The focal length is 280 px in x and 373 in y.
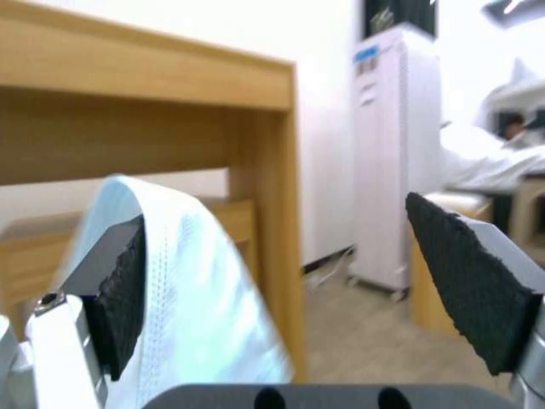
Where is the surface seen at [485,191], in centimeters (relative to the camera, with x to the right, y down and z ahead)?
(159.6, -5.3, 205.8)

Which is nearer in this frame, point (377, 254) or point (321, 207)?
point (377, 254)

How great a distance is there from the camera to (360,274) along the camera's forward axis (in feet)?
5.11

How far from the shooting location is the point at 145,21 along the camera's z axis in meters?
1.14

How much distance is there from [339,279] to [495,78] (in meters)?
4.43

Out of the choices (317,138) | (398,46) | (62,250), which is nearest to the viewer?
(62,250)

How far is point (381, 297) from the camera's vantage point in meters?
1.45

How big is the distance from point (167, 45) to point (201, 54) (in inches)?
2.97

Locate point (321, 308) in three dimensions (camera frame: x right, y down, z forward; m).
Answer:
(0.235, 0.407, 1.386)

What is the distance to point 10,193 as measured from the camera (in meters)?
0.86

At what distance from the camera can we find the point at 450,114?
10.747ft

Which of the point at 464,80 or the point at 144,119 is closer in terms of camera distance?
the point at 144,119

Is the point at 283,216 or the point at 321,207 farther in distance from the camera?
the point at 321,207

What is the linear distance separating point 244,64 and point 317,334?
34.76 inches

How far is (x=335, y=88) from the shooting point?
196.3 centimetres

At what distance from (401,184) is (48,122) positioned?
1340 millimetres

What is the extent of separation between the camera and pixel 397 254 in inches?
53.81

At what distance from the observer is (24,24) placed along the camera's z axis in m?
0.42

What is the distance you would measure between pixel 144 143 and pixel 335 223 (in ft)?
4.85

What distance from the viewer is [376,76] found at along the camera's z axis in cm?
136.8

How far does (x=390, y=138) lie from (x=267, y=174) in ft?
2.50

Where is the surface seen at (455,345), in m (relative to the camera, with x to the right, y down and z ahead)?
(0.703, 0.422, 1.055)

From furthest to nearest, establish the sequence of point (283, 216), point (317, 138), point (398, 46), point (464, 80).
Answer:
point (464, 80) > point (317, 138) > point (398, 46) > point (283, 216)
